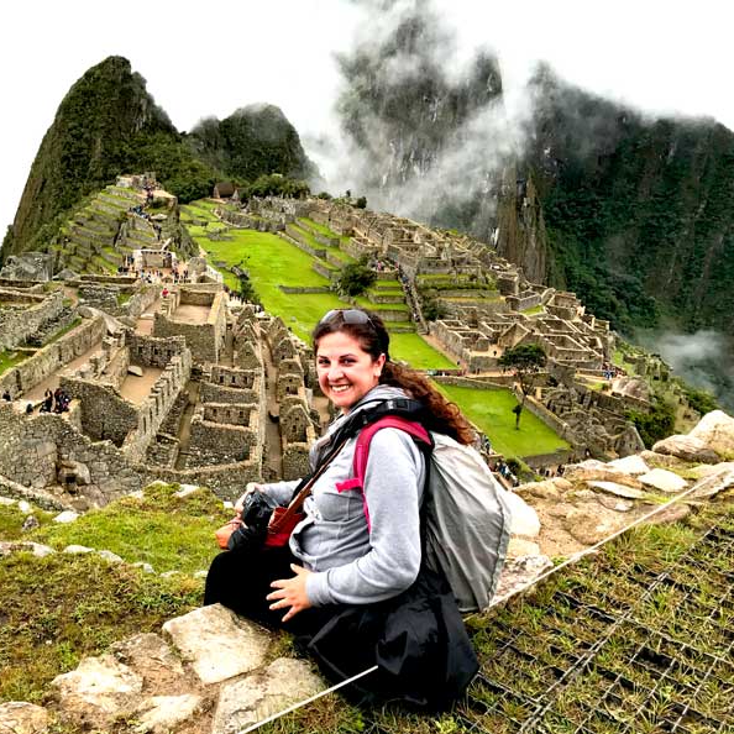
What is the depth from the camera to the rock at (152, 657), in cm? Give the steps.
Edges: (110, 648), (178, 656)
Physical size parallel to the image plane ≈ 36.0 cm
Size in the image = √((178 − 110)² + (656 − 648)²) = 68 px
Focal length ≈ 660 px
Depth = focal length × physical size ÷ size in the image = 660 × 36.0 ÷ 68 = 349.4 cm
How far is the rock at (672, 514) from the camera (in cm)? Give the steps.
Edges: (647, 521), (691, 508)
Physical size parallel to the image plane ≈ 31.7 cm
Size in the image = √((691 − 647)² + (521 − 508)²) = 46 px
Depth = focal length × physical size ÷ size in the image = 660 × 31.7 ÷ 46 = 454.8 cm
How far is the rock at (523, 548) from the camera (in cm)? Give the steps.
Edges: (507, 548), (540, 548)
Physical size parallel to the image plane ≈ 24.0 cm
Size in the image = 540 − 507 = 33 px
Depth = focal length × physical size ÷ size in the image = 660 × 24.0 ÷ 33 = 480.0 cm
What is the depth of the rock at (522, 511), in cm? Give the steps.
Edges: (513, 491), (521, 537)
Physical size parallel to the image plane ≈ 36.3 cm
Size in the image = √((521 − 513)² + (537 − 491)²) = 47 px
Depth = focal length × physical size ÷ size in the image = 660 × 36.3 ÷ 47 = 509.7 cm
